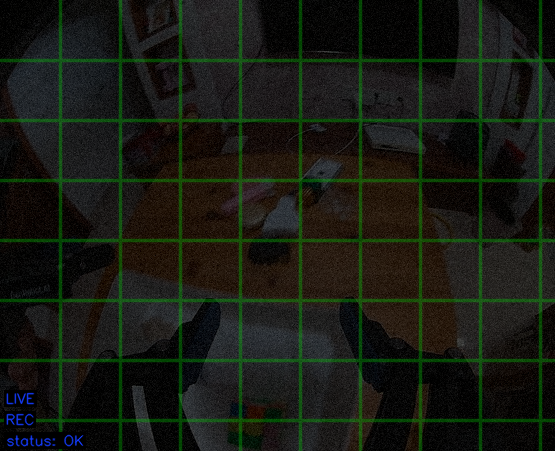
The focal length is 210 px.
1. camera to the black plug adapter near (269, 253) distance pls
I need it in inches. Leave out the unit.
11.9
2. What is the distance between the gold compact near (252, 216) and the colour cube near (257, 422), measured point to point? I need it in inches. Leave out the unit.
11.7
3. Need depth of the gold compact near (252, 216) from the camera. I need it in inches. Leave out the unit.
13.9
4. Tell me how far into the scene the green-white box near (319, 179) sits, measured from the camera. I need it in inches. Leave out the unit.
15.0
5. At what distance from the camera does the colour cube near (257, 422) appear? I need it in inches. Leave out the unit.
6.2
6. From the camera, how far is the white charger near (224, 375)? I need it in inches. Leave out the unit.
8.5
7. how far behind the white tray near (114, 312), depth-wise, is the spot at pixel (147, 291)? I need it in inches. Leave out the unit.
2.4
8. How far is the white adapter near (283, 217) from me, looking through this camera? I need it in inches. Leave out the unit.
13.3
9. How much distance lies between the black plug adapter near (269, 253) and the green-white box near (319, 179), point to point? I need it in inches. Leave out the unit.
7.0
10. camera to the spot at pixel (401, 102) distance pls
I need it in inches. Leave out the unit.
36.6
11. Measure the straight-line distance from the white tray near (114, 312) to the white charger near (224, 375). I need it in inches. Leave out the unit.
7.0
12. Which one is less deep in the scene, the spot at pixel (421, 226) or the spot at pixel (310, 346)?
spot at pixel (310, 346)
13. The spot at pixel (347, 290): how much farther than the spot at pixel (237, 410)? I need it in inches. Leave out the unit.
4.7
